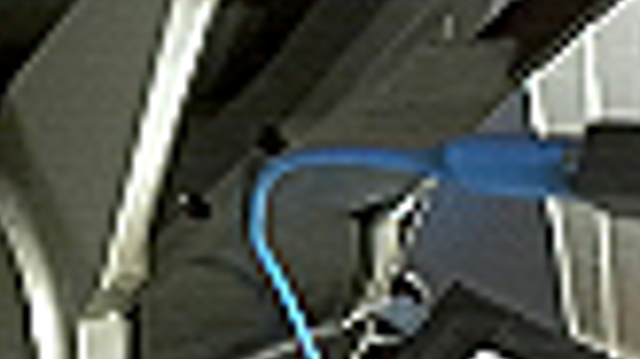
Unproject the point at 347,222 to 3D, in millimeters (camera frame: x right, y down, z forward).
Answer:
(11, 18, 298)

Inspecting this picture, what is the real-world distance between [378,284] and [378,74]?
178 millimetres

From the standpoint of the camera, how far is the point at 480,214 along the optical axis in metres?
1.40

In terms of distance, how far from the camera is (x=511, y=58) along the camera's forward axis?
0.753ft

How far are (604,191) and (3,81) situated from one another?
0.851ft

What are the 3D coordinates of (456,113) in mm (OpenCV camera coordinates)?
(41, -20, 226)

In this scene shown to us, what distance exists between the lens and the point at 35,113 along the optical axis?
20.7 cm

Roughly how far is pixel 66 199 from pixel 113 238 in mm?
22

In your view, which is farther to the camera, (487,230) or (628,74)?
(487,230)

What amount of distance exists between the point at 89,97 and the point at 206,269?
7.5 cm

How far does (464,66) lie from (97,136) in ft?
0.35

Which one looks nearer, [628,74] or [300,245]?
[300,245]

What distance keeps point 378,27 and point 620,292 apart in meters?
1.81

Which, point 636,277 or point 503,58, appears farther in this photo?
point 636,277

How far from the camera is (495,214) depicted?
1459mm

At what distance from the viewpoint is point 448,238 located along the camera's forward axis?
1330 millimetres

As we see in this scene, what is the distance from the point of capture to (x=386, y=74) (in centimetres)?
17.1

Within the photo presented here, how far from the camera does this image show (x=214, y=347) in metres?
0.26

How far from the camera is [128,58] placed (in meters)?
0.19

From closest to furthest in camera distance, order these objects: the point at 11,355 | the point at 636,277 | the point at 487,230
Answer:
the point at 11,355 < the point at 487,230 < the point at 636,277

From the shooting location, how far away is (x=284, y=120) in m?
0.17

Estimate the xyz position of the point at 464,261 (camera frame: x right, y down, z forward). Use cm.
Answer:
(27.6, 16.2, 141.9)

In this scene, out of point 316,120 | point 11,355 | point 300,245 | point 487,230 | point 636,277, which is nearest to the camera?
point 316,120
